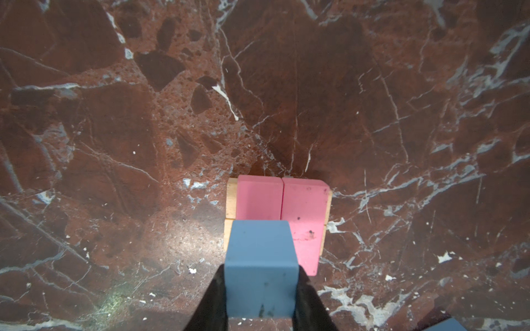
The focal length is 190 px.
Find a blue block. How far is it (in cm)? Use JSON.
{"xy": [260, 262], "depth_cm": 7.7}
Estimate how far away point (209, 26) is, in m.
0.123
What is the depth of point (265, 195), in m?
0.117
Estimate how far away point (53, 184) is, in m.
0.141
